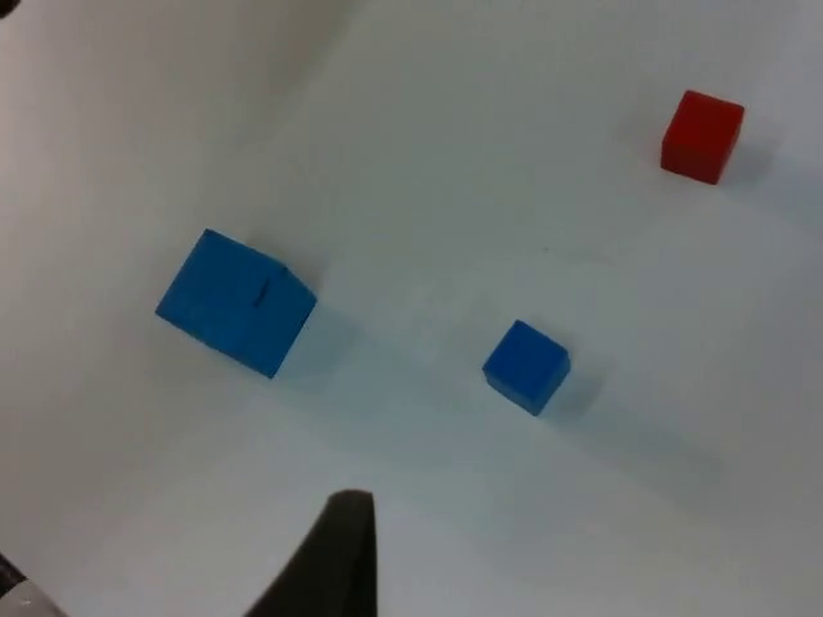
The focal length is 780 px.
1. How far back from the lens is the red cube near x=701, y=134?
376mm.
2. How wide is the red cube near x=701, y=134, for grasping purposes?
32mm.
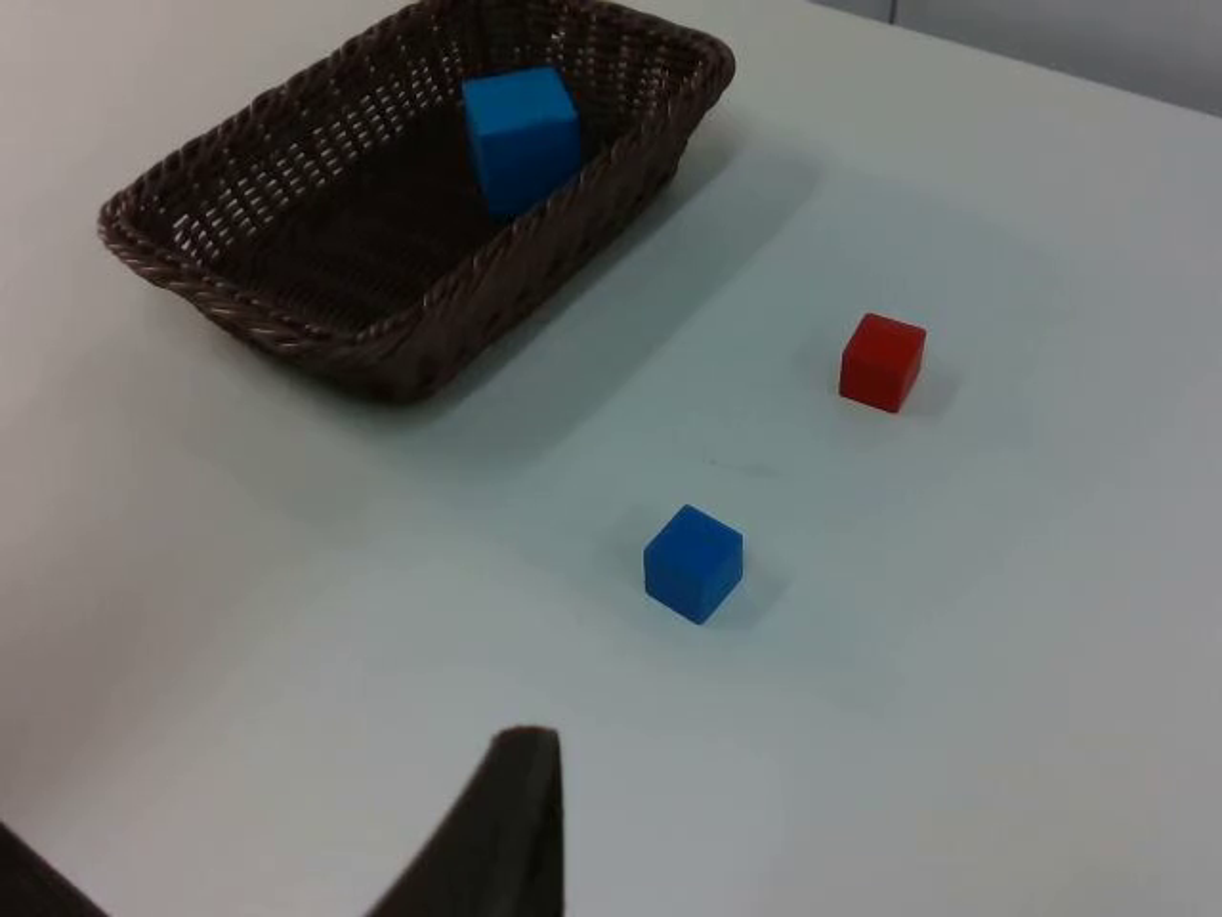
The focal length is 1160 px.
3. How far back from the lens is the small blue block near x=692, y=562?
448mm.
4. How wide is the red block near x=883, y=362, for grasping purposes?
35mm.
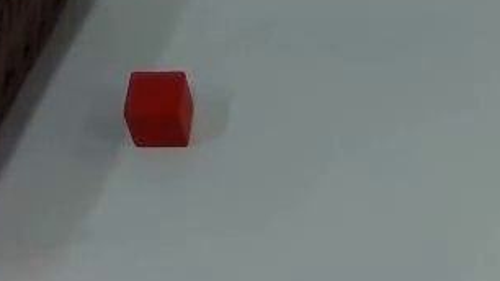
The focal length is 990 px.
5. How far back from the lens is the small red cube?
515mm.
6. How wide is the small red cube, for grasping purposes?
37mm.
